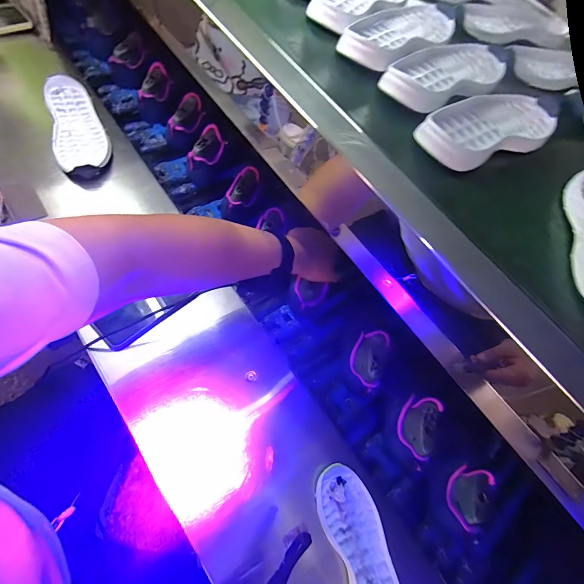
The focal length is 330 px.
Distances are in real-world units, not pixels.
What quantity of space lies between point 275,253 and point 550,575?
0.631 m

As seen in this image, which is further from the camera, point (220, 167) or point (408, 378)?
point (220, 167)

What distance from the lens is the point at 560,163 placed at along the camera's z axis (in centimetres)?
39.8

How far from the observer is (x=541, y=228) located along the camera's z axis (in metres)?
0.322

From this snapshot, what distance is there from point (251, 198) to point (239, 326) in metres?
0.275

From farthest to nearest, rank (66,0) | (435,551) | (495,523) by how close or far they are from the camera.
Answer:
(66,0) → (495,523) → (435,551)

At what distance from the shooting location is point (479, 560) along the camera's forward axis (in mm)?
532

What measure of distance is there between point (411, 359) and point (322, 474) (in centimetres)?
27.8

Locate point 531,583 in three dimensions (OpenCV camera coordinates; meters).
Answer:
(0.364, 0.444, 0.495)

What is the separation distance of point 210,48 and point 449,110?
884 millimetres

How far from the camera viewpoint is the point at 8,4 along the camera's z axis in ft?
2.676

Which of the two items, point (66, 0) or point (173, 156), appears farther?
point (66, 0)

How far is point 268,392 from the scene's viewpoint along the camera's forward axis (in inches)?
31.57

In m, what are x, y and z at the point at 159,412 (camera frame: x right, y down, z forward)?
(-0.289, 0.261, 0.707)

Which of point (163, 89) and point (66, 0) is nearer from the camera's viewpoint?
point (163, 89)

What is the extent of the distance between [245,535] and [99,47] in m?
1.137

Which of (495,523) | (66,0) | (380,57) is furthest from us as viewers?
(66,0)

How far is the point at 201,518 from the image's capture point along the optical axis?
53.3 centimetres

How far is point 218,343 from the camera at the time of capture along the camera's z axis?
0.727 meters

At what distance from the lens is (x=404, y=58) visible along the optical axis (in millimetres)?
377

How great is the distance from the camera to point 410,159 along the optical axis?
0.342 m

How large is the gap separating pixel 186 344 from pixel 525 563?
0.705 metres

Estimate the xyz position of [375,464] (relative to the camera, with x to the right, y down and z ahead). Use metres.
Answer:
(0.140, 0.289, 0.544)
